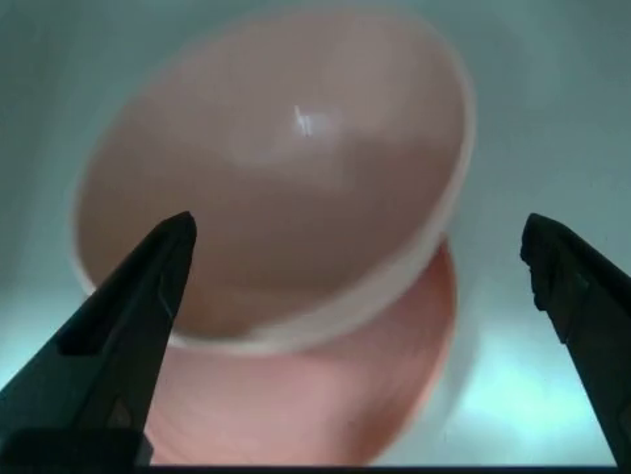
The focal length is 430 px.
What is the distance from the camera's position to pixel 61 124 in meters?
0.322

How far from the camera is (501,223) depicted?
173 millimetres

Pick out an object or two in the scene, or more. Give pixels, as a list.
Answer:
- bowl (270,196)

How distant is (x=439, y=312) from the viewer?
0.151 metres

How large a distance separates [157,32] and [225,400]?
12.17 inches

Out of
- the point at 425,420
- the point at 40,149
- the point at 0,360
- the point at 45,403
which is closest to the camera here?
the point at 45,403

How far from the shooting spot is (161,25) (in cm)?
35.1

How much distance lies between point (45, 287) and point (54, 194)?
0.075 meters

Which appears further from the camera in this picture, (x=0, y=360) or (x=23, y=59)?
(x=23, y=59)

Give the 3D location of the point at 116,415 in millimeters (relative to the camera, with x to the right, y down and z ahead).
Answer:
(-35, 31, 75)

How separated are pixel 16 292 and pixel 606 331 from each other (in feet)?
0.896

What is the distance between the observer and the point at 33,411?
0.064 m

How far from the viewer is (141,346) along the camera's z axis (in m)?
0.086

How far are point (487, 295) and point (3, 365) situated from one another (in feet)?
0.752

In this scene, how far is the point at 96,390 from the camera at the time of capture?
68 mm

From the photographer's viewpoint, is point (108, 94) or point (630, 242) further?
point (108, 94)

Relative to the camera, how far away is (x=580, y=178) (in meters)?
0.172

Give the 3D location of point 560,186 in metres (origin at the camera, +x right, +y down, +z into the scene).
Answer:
(0.102, -0.021, 0.173)
